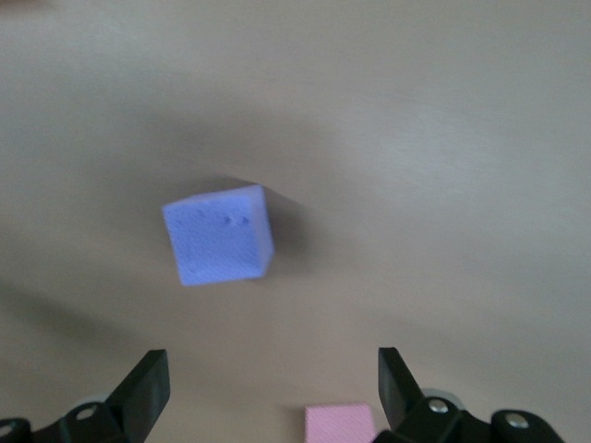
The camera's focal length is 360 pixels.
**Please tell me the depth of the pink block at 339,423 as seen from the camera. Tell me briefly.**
Looks like 317 mm.

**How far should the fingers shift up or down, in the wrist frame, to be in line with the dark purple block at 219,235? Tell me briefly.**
Around 42 mm up, I think.

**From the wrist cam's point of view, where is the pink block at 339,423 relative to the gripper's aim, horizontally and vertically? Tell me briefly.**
Jog 49 mm to the right and 136 mm down.

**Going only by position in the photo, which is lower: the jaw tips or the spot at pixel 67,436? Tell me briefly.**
In the photo, the spot at pixel 67,436 appears lower than the jaw tips.

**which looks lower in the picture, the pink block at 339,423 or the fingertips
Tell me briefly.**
The pink block at 339,423 is lower in the picture.

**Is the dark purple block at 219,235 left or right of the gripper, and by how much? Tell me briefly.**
Should be 41 mm to the left.

